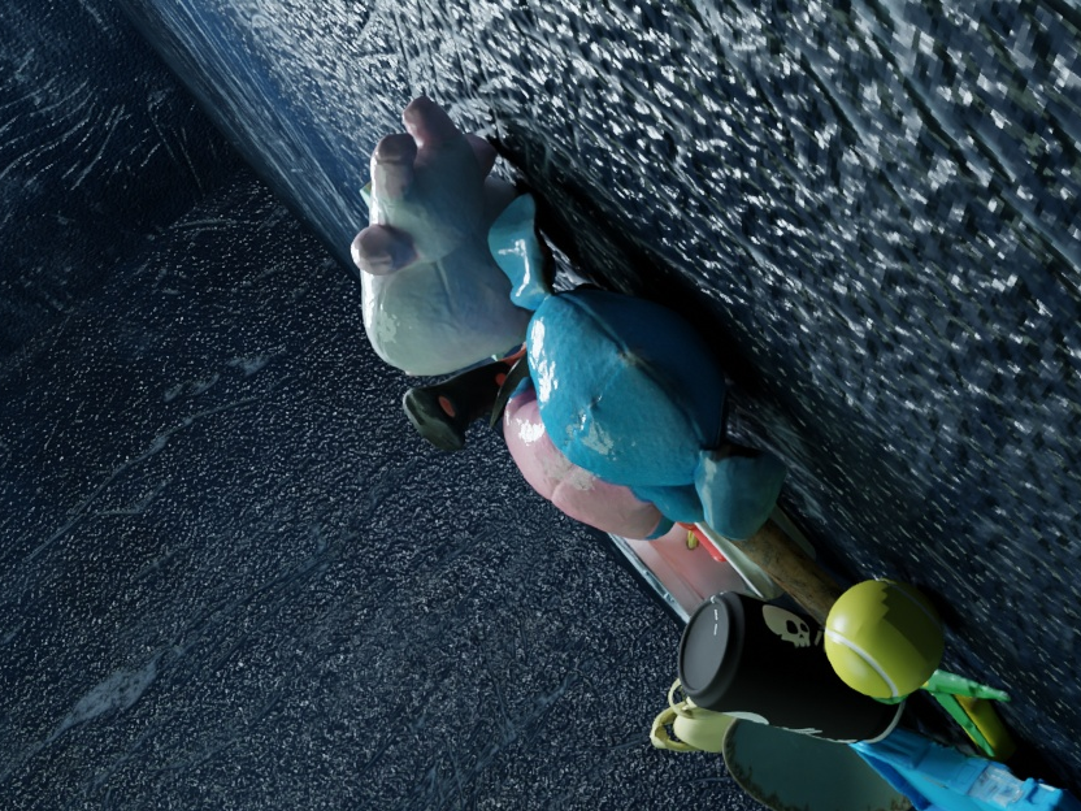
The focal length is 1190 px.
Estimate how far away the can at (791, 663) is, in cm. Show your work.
Edge pixels: (679, 653), (899, 707)
Real size ≈ 15.6 cm
Apparent size = √((899 − 679)² + (707 − 653)²) = 227 px
Distance = focal length × real size ÷ apparent size = 1190 × 15.6 ÷ 227 = 81.8 cm
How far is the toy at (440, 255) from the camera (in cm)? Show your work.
Edge pixels: (421, 97), (449, 373)
Real size ≈ 16.4 cm
Apparent size = √((449 − 421)² + (373 − 97)²) = 277 px
Distance = focal length × real size ÷ apparent size = 1190 × 16.4 ÷ 277 = 70.5 cm
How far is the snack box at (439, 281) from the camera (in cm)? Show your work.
Edge pixels: (432, 173), (432, 376)
Real size ≈ 18.9 cm
Apparent size = 376 − 173 = 203 px
Distance = focal length × real size ÷ apparent size = 1190 × 18.9 ÷ 203 = 110.8 cm
